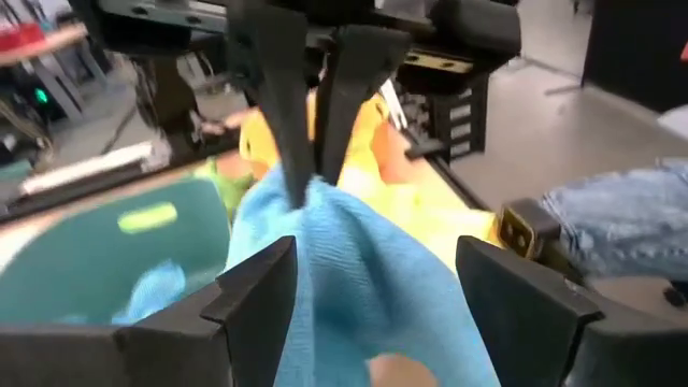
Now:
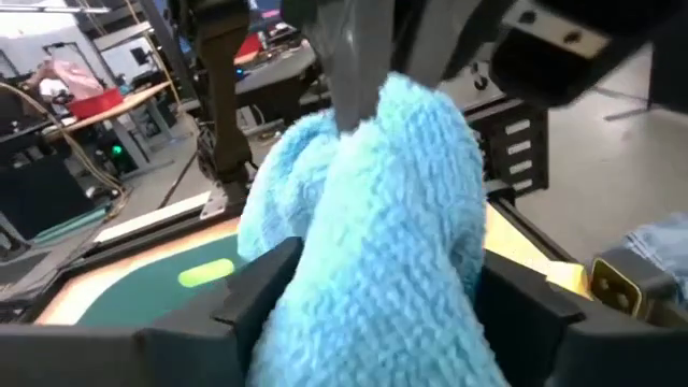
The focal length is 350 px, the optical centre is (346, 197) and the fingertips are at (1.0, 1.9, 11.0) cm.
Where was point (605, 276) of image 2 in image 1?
[511, 222]
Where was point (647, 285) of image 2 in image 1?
[539, 228]
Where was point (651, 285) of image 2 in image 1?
[543, 228]
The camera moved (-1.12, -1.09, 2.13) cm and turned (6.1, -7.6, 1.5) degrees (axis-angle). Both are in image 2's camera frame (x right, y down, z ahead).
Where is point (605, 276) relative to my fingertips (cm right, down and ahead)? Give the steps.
Match in image 1: (511, 222)
Lens distortion: small, but the point shifts too little to triangulate reliably
Depth ~ 27.1 cm
Right of the camera ~ 20.4 cm
Down from the camera ~ 6.2 cm
From the fingertips = (right, down, depth) - fingertips = (20.4, 6.2, 27.1) - (1.0, 1.9, 11.0) = (19.4, 4.3, 16.1) cm
Between the fingers? no
